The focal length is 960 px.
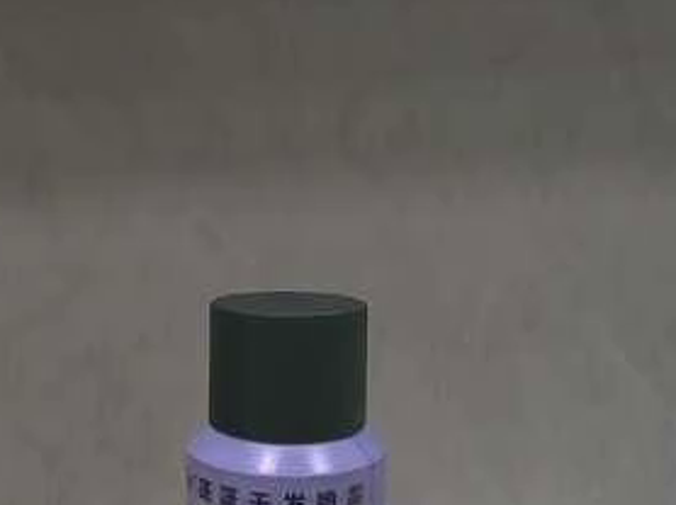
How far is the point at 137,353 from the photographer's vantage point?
19.90 inches

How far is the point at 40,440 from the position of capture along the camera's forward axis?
50.1 centimetres

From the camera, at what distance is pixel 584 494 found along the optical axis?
540 millimetres

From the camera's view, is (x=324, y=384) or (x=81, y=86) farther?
(x=81, y=86)

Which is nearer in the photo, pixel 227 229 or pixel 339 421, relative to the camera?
pixel 339 421

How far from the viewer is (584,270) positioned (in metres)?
0.534

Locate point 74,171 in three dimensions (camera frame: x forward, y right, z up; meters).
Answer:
(0.498, -0.138, 0.042)

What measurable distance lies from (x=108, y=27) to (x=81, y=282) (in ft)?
0.430

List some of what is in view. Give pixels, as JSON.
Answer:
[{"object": "black cap", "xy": [288, 370]}]

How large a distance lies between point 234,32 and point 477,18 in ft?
0.411

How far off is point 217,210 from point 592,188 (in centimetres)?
19.9

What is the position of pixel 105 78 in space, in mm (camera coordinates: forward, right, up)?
(499, -120, 89)

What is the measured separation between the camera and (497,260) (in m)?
0.528

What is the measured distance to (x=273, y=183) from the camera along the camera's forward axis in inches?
20.10

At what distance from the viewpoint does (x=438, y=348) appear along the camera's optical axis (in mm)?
525

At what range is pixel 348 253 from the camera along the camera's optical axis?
0.517 meters

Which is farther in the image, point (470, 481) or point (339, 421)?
point (470, 481)

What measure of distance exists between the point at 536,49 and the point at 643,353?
0.569 ft
